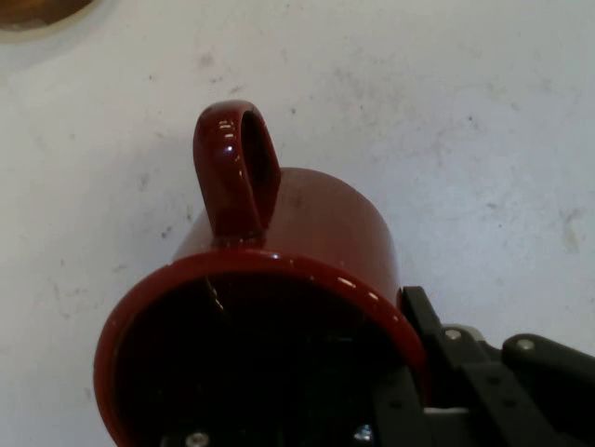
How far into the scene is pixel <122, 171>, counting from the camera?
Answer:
Somewhere near 31.0 cm.
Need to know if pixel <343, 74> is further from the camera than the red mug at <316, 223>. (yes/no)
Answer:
yes
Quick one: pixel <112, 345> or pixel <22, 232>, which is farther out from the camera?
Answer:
Pixel <22, 232> is the farther one.
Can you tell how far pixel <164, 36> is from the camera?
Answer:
It's about 32.5 cm away.
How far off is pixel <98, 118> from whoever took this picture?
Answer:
That's 32.1 cm.
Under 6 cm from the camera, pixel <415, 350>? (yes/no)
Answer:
no
